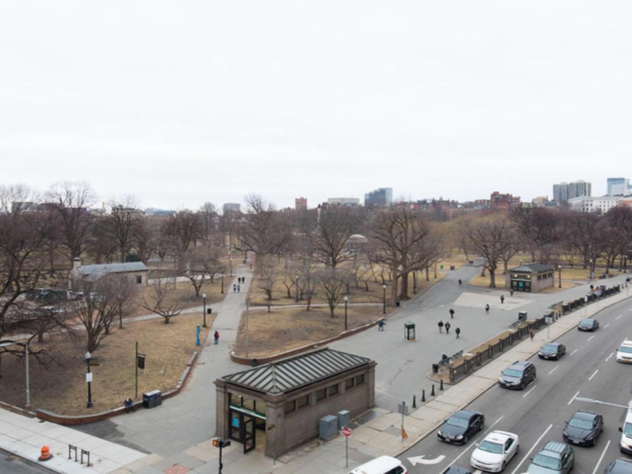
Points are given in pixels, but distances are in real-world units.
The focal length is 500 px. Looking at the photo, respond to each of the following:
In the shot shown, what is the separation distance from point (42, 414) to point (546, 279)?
67814 mm

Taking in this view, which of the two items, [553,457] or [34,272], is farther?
[34,272]

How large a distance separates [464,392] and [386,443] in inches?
354

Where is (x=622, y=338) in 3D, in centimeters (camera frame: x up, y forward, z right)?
(-854, 4407, 2571)

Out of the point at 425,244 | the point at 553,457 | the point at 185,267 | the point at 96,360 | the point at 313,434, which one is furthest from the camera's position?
the point at 425,244

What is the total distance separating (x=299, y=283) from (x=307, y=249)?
52.7ft

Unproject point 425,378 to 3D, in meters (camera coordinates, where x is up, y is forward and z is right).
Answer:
(-9.17, 33.02, 7.05)

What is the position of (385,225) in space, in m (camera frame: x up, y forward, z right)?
(1.50, 68.94, 9.31)

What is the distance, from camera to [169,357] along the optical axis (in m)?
36.1

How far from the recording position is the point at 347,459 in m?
21.1

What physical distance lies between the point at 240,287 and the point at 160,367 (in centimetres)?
3619

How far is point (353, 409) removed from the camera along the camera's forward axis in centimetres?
2616

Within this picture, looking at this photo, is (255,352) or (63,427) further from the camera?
(255,352)

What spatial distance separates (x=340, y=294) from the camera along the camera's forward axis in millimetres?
61445

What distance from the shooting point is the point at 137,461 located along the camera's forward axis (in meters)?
21.0

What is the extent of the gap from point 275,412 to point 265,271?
3912cm

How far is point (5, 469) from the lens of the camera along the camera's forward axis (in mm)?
19881

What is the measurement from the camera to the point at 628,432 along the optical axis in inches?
884

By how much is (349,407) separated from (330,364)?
239 centimetres

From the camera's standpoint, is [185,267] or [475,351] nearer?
[475,351]

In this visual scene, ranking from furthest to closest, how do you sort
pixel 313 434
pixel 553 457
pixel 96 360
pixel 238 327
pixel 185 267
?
pixel 185 267 → pixel 238 327 → pixel 96 360 → pixel 313 434 → pixel 553 457

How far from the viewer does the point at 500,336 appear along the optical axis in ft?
147

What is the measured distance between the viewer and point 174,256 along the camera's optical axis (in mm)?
74339
